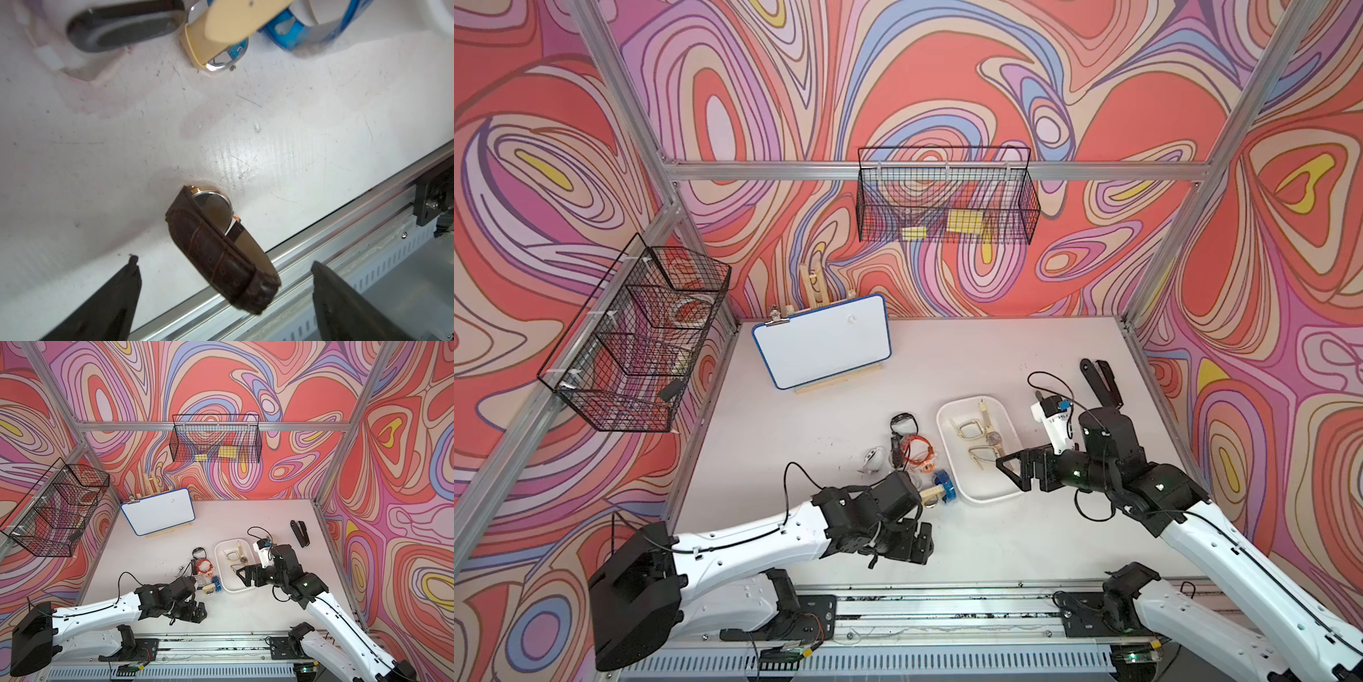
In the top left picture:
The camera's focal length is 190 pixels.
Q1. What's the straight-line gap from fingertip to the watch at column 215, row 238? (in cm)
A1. 2.0

